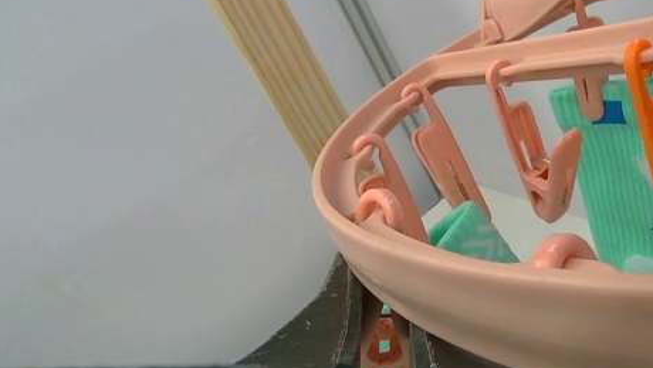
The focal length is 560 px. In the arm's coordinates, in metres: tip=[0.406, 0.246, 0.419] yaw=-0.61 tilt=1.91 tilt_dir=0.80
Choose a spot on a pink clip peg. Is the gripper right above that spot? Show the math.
Pink clip peg: at (439, 158)
Going straight down, the gripper lands at: (392, 263)
Error right in the picture ≈ 0.016 m
Error up in the picture ≈ 0.063 m
Picture right, in the arm's axes = (cos(yaw), sin(yaw)) = (cos(-0.61), sin(-0.61)) = (0.820, -0.573)
Picture up, in the arm's axes = (-sin(yaw), cos(yaw)) = (0.573, 0.820)
Move = error right × picture right + error up × picture up = 0.016 × (0.820, -0.573) + 0.063 × (0.573, 0.820) = (0.049, 0.042) m
New position = tip + move = (0.406, 0.246) + (0.049, 0.042) = (0.455, 0.288) m
Length of the move = √(0.049² + 0.042²) = 0.065 m
Lined up (within 0.02 m)? 0.065 ≥ 0.02, so no
